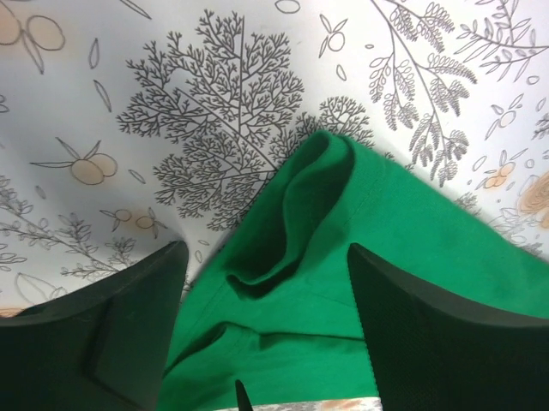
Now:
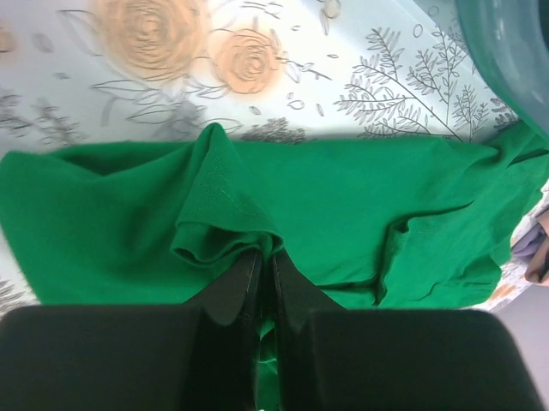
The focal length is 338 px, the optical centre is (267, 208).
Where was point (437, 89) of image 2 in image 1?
out of view
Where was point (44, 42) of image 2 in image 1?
[510, 185]
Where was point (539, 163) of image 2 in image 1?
out of view
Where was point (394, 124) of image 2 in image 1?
out of view
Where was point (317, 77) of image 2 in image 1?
out of view
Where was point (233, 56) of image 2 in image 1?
out of view
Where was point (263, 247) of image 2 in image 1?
moved
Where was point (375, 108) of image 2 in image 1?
out of view
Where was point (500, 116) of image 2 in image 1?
out of view
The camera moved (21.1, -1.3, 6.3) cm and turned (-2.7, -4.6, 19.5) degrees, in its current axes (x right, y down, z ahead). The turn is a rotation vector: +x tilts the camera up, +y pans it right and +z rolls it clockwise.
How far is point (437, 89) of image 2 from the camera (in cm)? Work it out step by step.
Match in image 1: out of view, so can't triangulate
Depth by eye ~ 20.2 cm
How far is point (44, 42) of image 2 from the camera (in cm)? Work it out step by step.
Match in image 1: (510, 185)
Lens distortion: small
Corrected for the turn = (510, 185) rotated by (2.7, 4.6, -19.5) degrees = (530, 77)
Shift in x = 530 - 44 = 486 px
Pixels from centre = 530 - 267 = 263 px
Depth = (focal length * move right - pixels from centre * move ahead) / shift = (338 * 21.1 - 263 * 6.3) / 486 = (7131.8 - 1656.9) / 486 = 5474.9 / 486 = 11.3 cm
